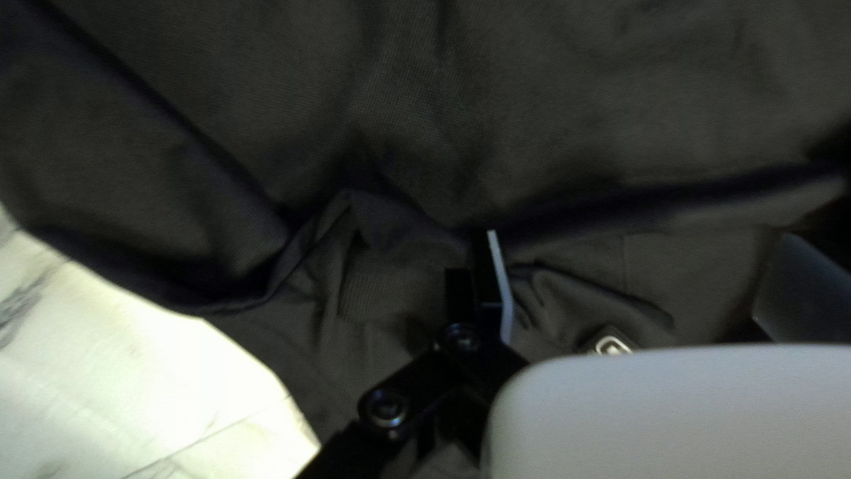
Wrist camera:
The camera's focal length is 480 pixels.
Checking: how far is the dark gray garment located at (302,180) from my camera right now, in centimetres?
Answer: about 17.1cm
